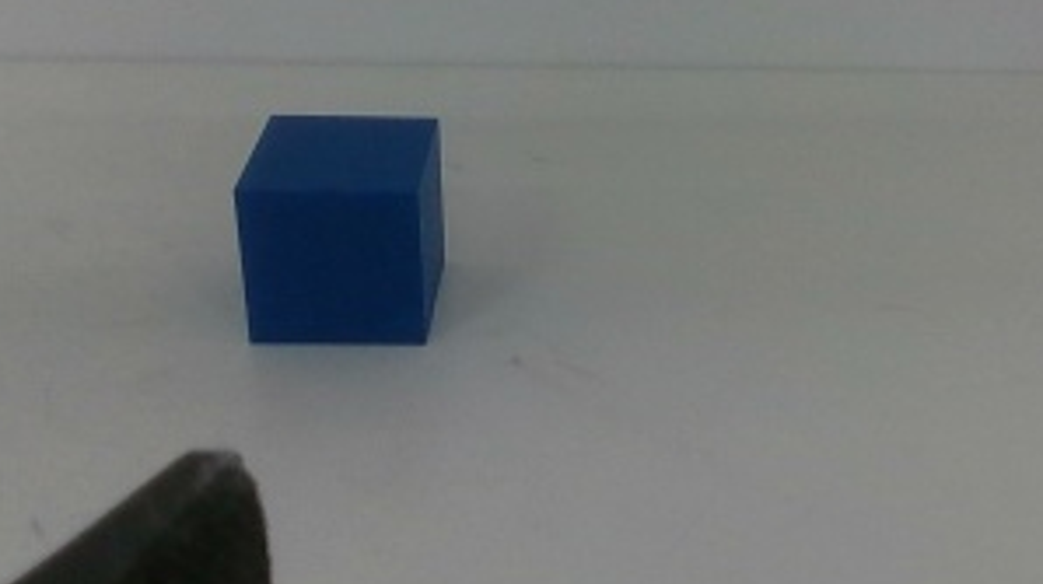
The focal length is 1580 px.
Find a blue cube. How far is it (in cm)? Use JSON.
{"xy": [341, 229], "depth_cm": 44.8}
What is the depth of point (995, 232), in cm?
54.7
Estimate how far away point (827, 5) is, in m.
0.66
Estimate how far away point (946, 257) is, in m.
0.53
